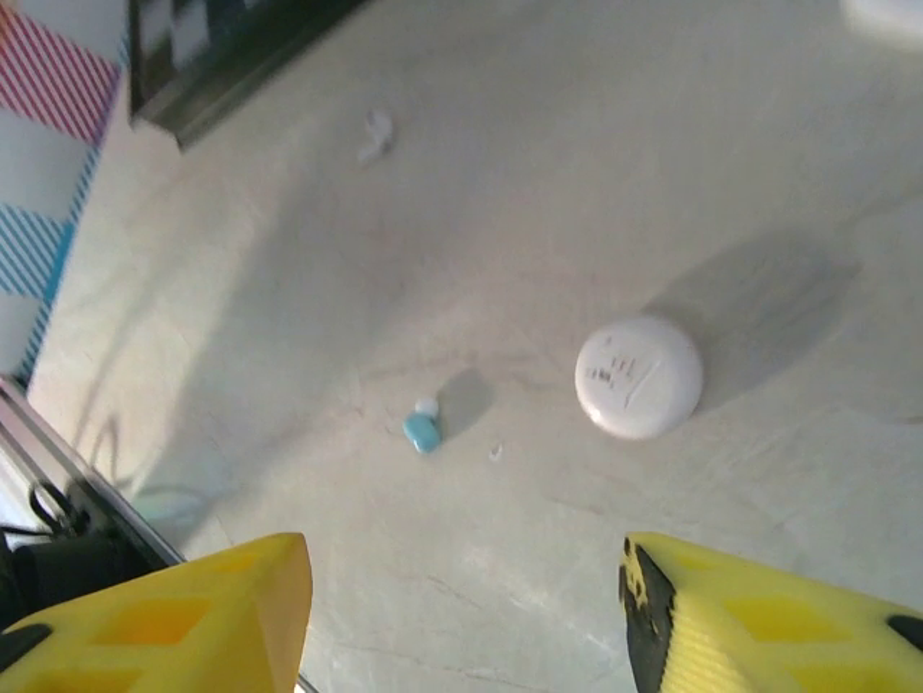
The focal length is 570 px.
Input: In a left-to-right mirrored copy of this picture, which half holds the round white case located at [639, 376]: left or right?
Output: left
Input: With the camera held level facing north, which way from centre lies the round white case located at [639, 376], west or east?
Output: east
